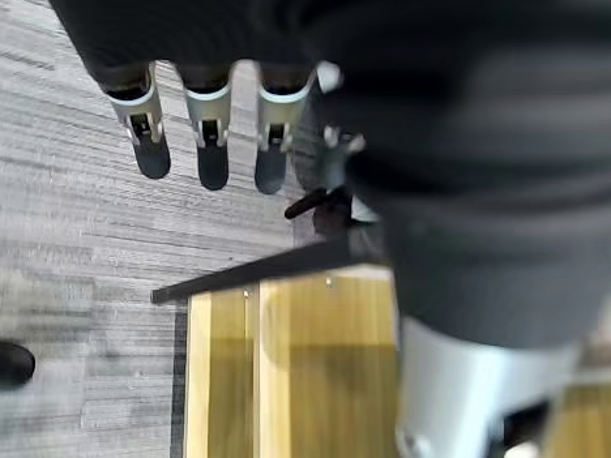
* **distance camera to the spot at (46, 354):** 19.9 in
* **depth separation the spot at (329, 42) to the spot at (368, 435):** 12.8 in
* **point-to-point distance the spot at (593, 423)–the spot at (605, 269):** 12.7 in
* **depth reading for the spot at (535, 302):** 2.7 in
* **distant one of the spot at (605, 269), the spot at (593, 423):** the spot at (593, 423)
